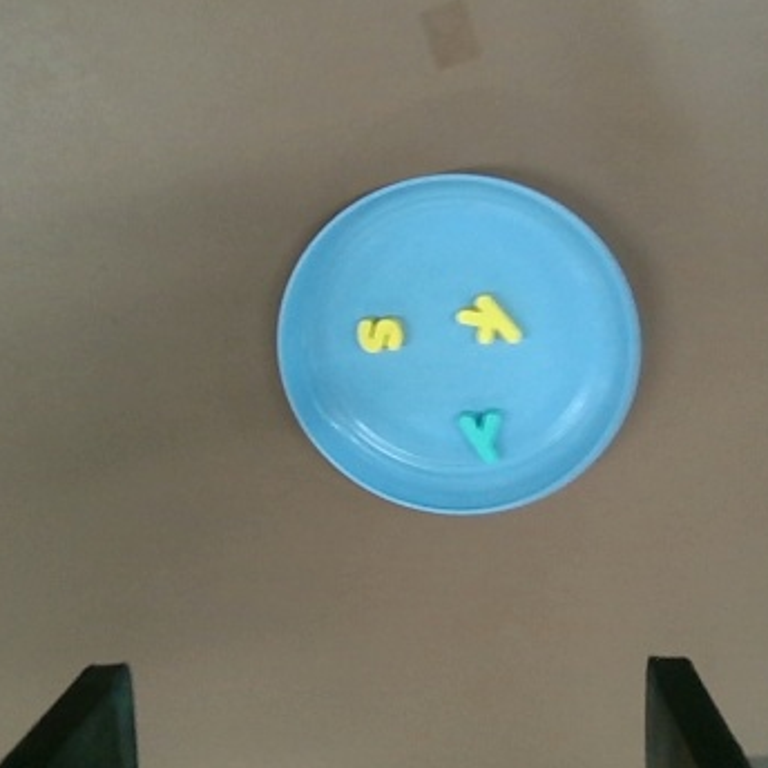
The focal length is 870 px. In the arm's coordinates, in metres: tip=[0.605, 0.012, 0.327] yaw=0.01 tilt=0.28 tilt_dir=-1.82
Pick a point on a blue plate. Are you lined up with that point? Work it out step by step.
Blue plate: at (458, 327)
Spot straight below the gripper: (472, 251)
Offset right in the picture ≈ -0.007 m
Offset up in the picture ≈ -0.043 m
Picture right, in the arm's axes = (cos(yaw), sin(yaw)) = (cos(0.01), sin(0.01)) = (1.000, 0.010)
Picture up, in the arm's axes = (-sin(yaw), cos(yaw)) = (-0.010, 1.000)
Move = offset right × picture right + offset up × picture up = -0.007 × (1.000, 0.010) + (-0.043) × (-0.010, 1.000) = (-0.007, -0.043) m
Target = tip + move = (0.605, 0.012) + (-0.007, -0.043) = (0.598, -0.031) m
Distance to move = √((-0.007)² + (-0.043)²) = 0.044 m
Lined up (within 0.02 m)? 0.044 ≥ 0.02, so no
